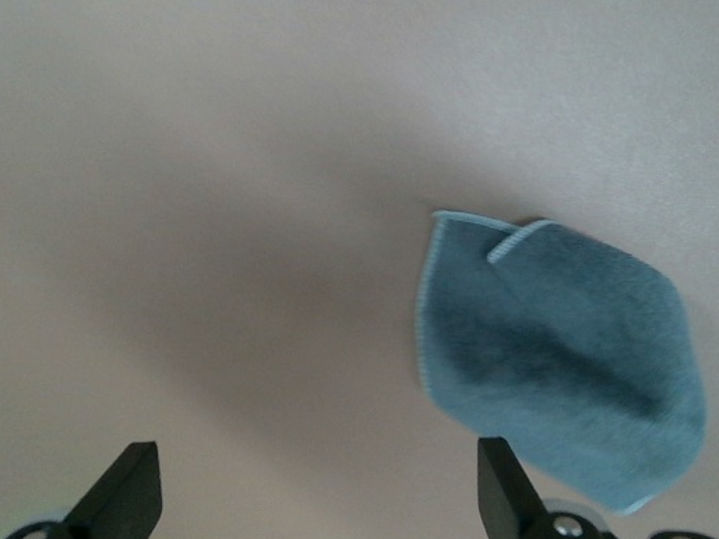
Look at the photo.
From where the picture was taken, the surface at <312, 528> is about 41.6 centimeters away.
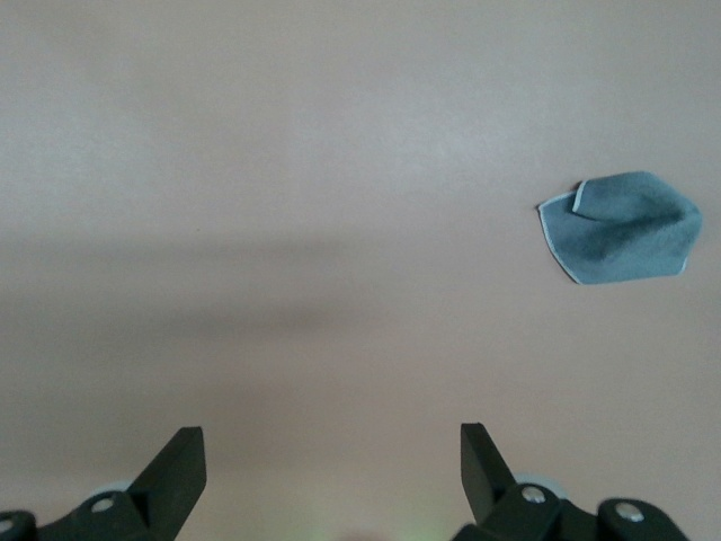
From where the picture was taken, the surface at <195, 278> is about 61.3 centimeters away.
